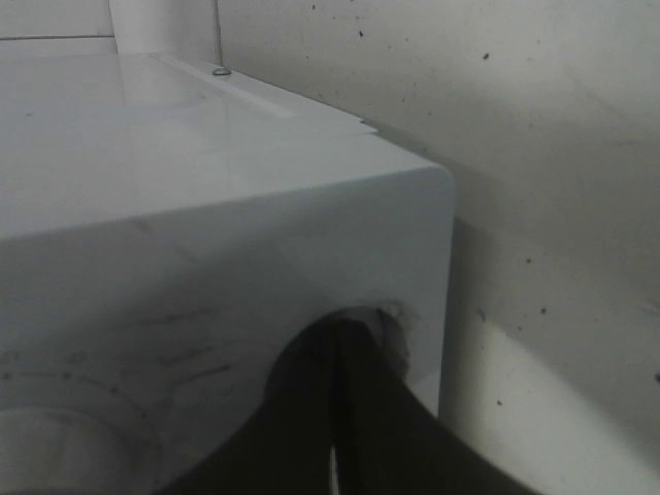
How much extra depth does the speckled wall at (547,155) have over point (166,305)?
0.020 m
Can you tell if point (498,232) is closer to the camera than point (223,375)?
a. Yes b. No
b
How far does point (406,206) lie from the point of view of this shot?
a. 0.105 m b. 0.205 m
a
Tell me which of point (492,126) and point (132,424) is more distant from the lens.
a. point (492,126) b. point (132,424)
a
